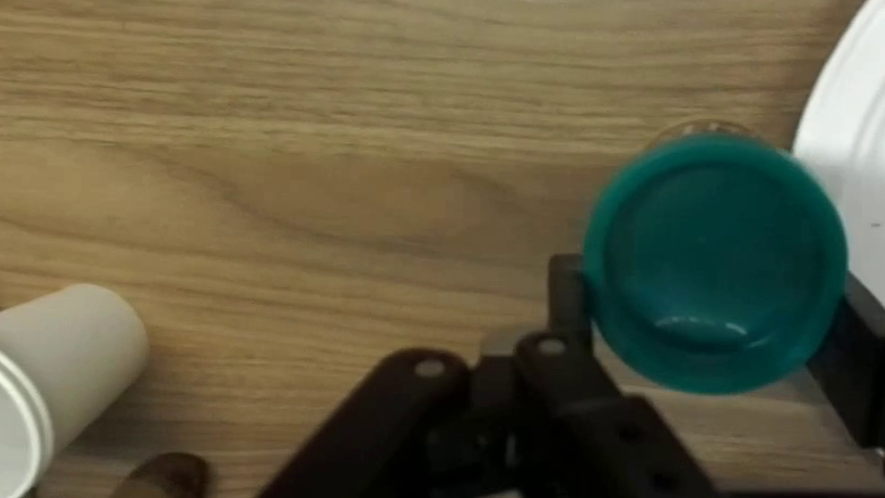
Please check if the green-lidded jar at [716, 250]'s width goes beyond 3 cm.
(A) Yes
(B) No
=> (A) Yes
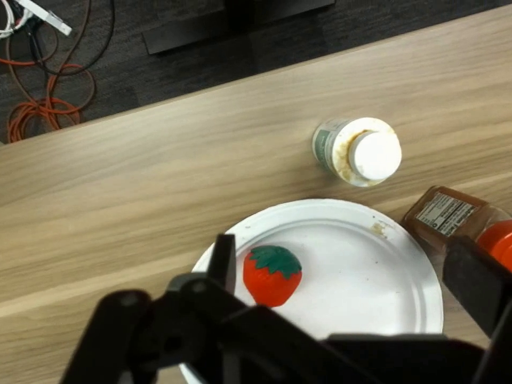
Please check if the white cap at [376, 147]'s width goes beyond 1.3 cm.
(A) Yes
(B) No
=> (A) Yes
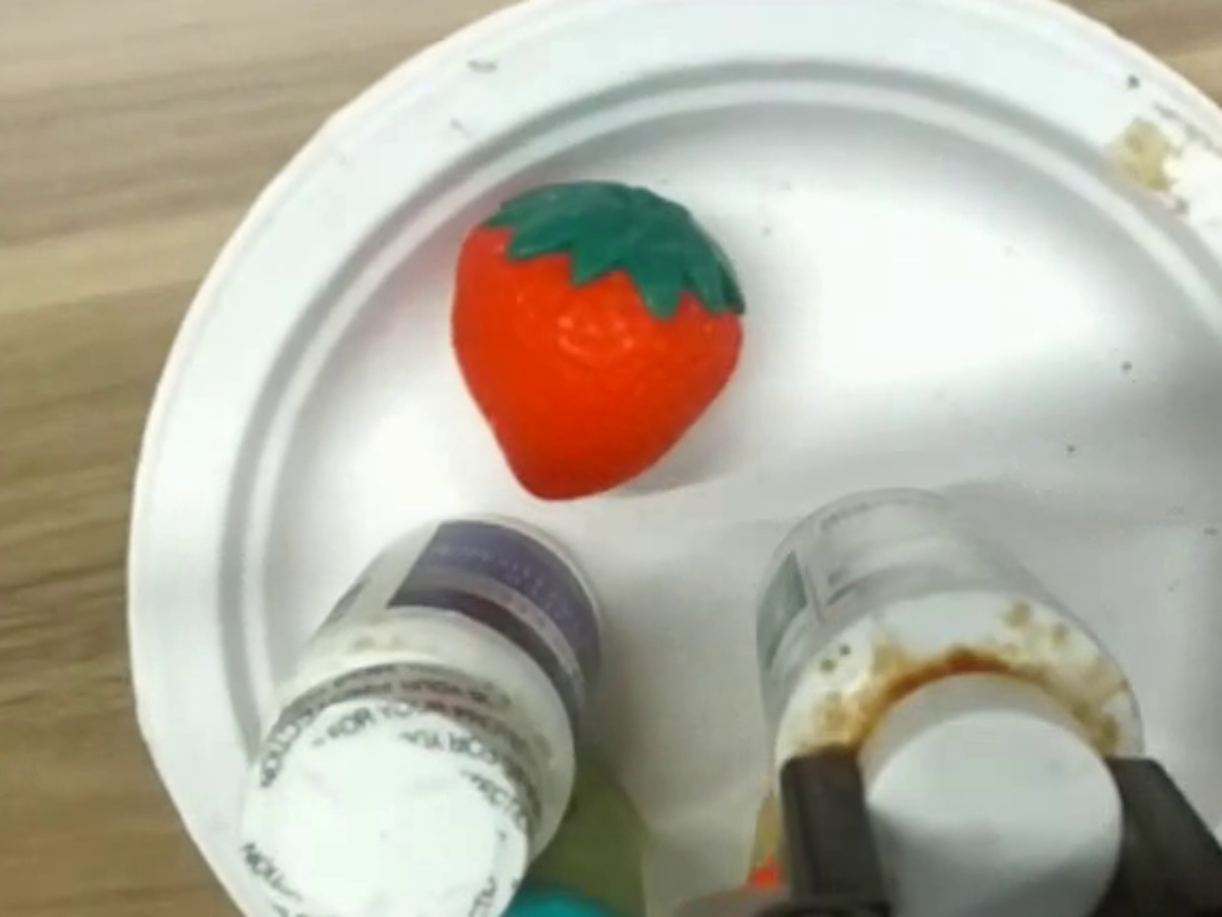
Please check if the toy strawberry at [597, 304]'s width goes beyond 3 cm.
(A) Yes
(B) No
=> (A) Yes
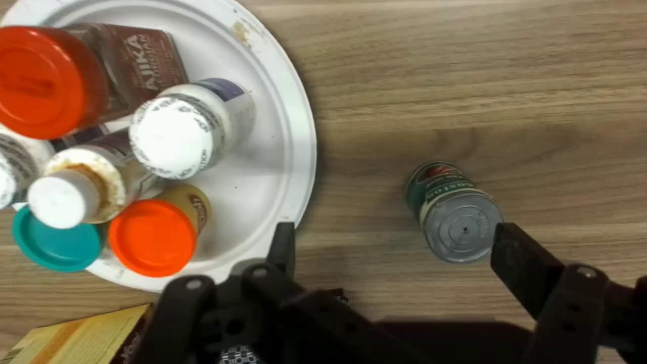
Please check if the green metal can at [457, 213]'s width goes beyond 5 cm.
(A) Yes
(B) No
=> (B) No
